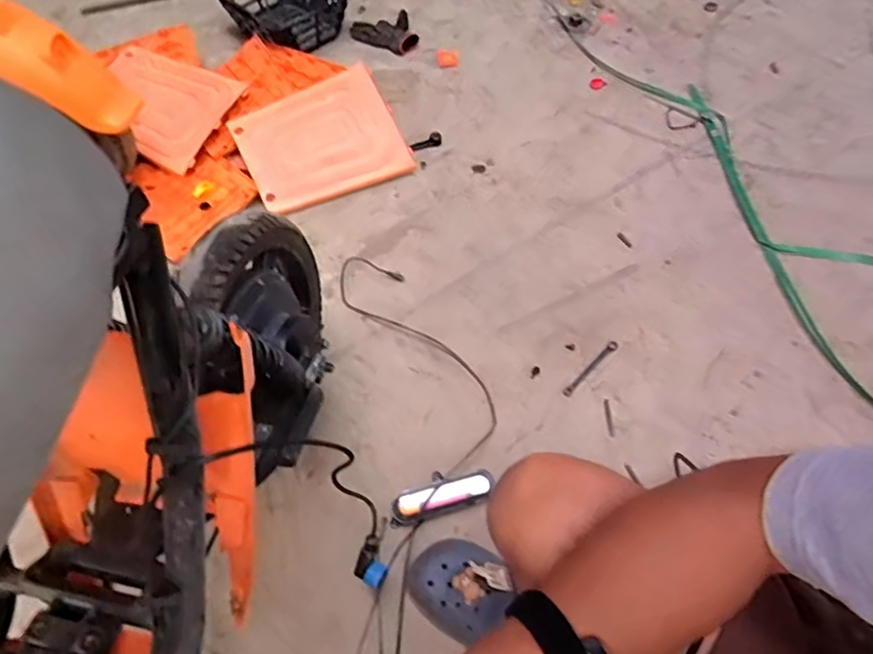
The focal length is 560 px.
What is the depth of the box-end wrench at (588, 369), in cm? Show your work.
Edges: (563, 395), (616, 342)
Physical size across the view ≈ 12.7 cm
Apparent size = sqrt((616 - 563)^2 + (395 - 342)^2) = 75 px
Distance from the camera = focal length * physical size / apparent size = 560 * 12.7 / 75 = 94.8 cm
